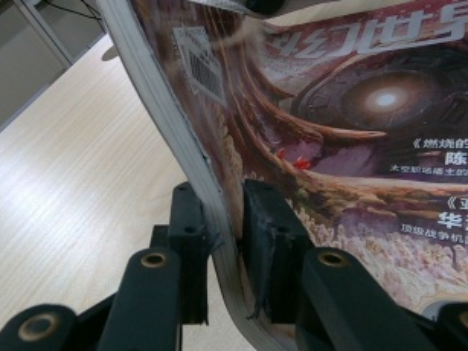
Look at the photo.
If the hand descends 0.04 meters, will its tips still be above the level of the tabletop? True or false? True.
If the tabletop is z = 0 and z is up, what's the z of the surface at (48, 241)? Its height is 0.000 meters.
